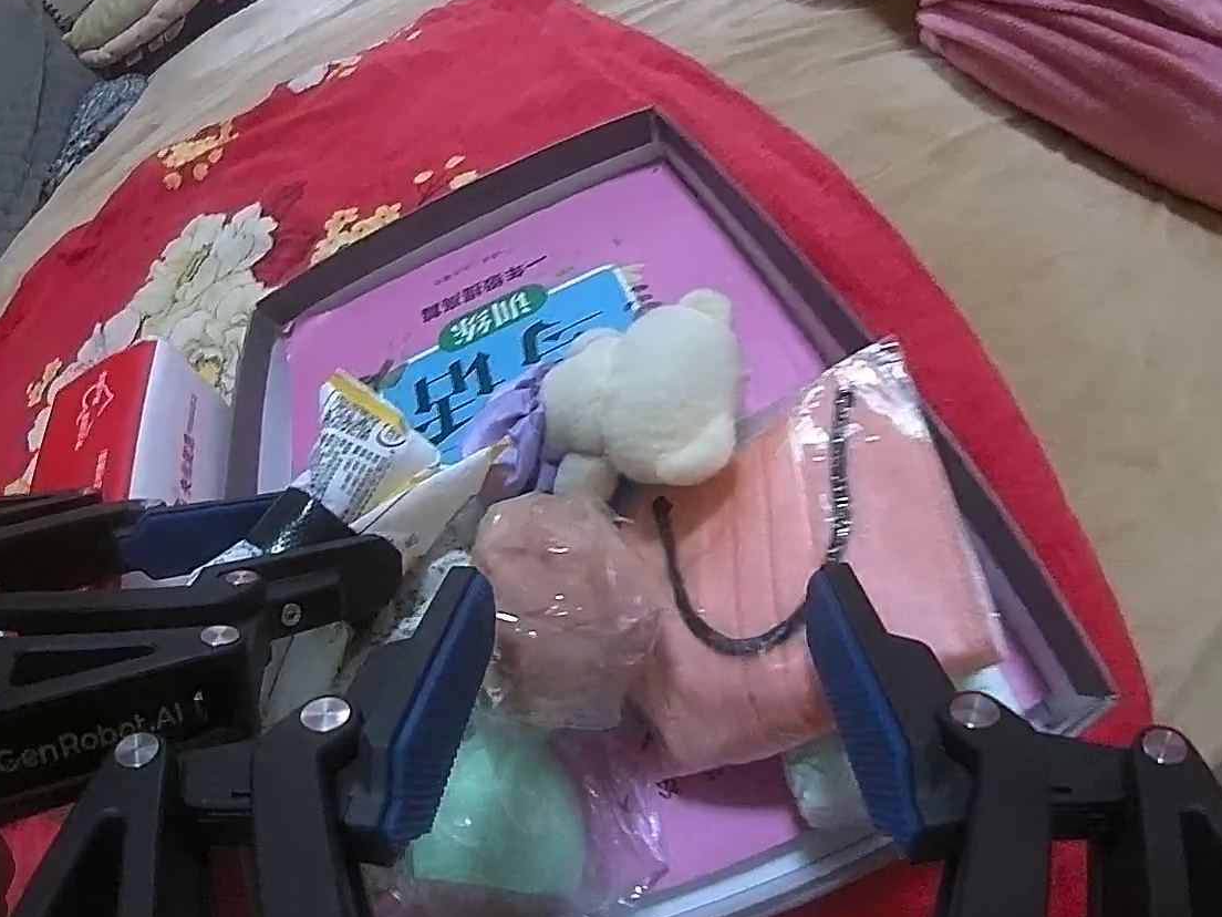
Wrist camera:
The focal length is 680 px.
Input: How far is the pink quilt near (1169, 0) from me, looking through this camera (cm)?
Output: 20.2
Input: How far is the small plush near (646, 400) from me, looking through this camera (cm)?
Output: 17.9
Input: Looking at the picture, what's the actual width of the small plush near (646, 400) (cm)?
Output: 5.7
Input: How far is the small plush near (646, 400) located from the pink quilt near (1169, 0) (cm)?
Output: 30.1
